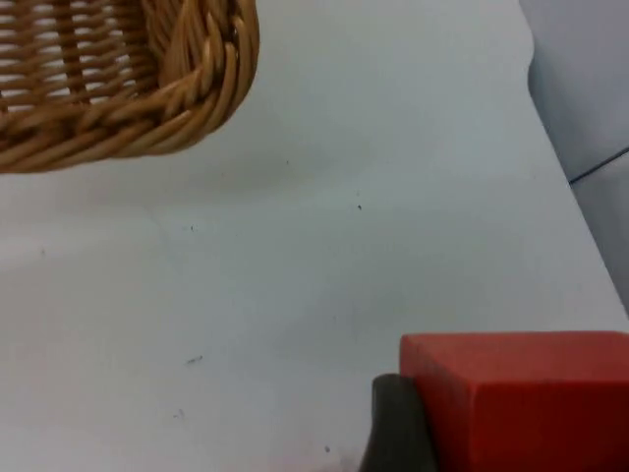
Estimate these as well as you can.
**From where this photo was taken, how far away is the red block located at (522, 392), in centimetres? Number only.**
9.3

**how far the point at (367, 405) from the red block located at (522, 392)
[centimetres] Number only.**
37.1

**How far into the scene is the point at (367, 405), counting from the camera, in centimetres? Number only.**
45.3

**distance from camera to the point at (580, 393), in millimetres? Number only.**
94

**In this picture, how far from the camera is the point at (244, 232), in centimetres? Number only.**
46.3

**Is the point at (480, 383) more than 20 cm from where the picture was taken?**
No

